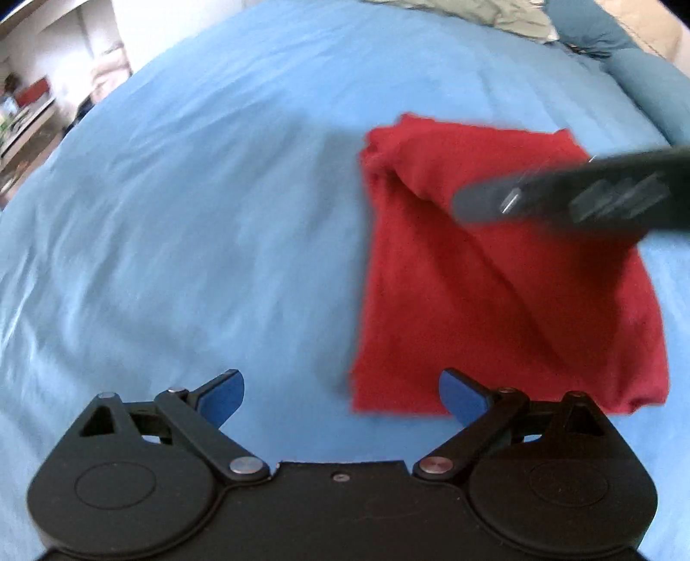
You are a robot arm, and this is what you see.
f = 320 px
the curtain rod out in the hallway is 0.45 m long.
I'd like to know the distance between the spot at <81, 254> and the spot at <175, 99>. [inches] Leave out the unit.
9.2
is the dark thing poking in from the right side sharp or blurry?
blurry
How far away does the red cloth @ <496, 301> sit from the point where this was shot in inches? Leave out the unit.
7.6
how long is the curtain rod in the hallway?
0.45 m
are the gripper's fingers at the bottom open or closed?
open
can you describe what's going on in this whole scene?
a piece of red fabric is lying partly folded on a bed with a blue sheet. a black gripper is along the bottom edge, and another dark device reaches in from the right over the fabric. there's a grey-green cloth and some blue pillows at the far end, plus some clutter off to the left.
